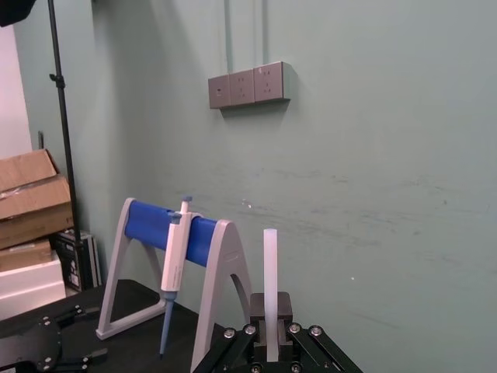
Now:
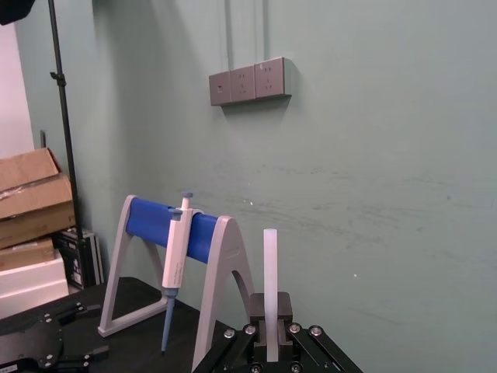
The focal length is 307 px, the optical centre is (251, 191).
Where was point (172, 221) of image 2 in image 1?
[172, 225]
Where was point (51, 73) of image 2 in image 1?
[50, 75]
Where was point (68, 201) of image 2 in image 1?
[66, 203]
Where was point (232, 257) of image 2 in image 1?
[231, 261]
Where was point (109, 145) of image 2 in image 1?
[107, 147]
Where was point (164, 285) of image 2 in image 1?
[163, 288]
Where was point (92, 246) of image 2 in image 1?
[90, 248]
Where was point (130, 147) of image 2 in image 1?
[129, 149]
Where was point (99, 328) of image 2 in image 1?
[98, 330]
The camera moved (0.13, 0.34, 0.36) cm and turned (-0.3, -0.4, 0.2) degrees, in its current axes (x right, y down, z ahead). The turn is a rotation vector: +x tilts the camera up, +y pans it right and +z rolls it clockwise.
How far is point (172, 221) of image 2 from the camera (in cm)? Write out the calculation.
In image 1: (172, 225)
Lens distortion: small
With the camera's turn undone = (172, 225) rotated by (0.3, 0.4, -0.2) degrees = (174, 224)
Shift in y = 224 − 221 = 3 px, too small to triangulate
Depth ≈ 45.7 cm
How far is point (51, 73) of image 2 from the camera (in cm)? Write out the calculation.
In image 1: (50, 75)
Lens distortion: small
With the camera's turn undone = (50, 75) rotated by (0.3, 0.4, -0.2) degrees = (52, 74)
Shift in x = 52 − 51 = 1 px, too small to triangulate
Depth ≈ 97.4 cm
